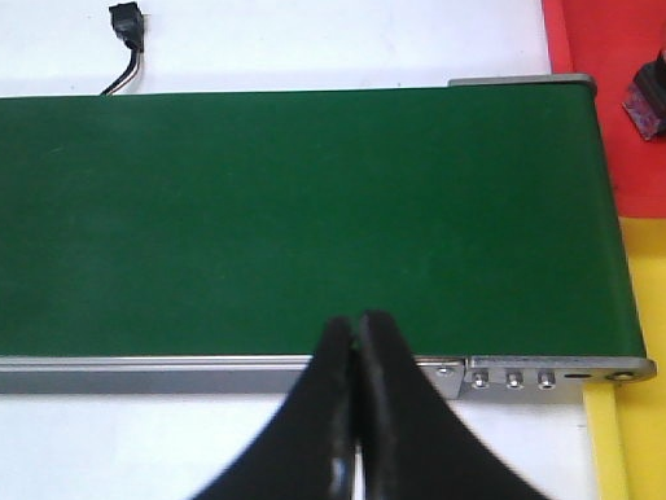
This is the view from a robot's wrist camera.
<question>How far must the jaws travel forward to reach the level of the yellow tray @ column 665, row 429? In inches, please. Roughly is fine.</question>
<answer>~6 in</answer>
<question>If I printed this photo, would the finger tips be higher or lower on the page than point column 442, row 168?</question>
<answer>lower</answer>
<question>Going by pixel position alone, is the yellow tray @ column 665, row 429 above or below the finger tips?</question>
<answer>below</answer>
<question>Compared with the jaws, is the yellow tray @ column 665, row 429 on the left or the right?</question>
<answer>right</answer>
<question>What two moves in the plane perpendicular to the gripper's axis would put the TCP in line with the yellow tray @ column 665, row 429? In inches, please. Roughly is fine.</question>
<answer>right 6 in, then down 6 in</answer>
